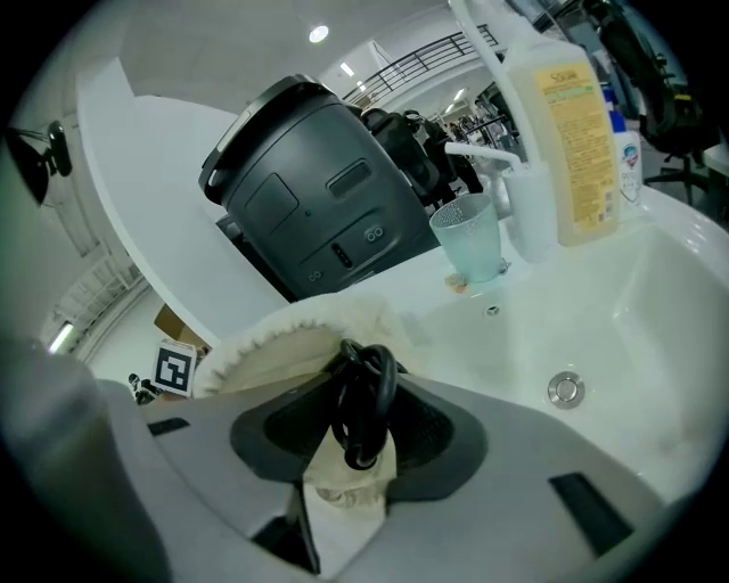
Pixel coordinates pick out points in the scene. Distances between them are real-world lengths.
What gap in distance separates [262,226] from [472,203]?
1.759ft

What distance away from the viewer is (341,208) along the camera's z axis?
437mm

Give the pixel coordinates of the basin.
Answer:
[638,319]

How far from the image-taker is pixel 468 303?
0.21 m

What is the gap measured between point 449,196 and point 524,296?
1474mm

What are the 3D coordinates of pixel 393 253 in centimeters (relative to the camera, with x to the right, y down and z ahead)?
(8.6, -10.4, 49.7)

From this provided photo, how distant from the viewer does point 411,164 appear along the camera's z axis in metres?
1.08

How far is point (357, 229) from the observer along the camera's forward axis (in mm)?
465

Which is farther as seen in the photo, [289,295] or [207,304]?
[289,295]

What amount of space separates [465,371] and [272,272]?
655mm

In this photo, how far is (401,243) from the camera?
1.589 ft

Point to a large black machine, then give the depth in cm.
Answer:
(318, 193), 41.6 cm

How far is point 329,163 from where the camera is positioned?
1.256 ft

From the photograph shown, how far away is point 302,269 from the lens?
0.54 metres

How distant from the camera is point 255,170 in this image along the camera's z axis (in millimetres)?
380

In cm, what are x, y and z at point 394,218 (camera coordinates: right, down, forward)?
(8.4, -19.6, 45.5)

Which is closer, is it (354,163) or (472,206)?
(472,206)

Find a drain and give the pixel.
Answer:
(565, 389)

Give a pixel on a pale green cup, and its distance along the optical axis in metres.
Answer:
(469, 236), 0.167 metres

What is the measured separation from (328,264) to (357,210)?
184mm

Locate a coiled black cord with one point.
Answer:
(361, 394)

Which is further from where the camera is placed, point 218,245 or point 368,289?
point 218,245

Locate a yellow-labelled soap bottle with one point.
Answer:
[565, 138]
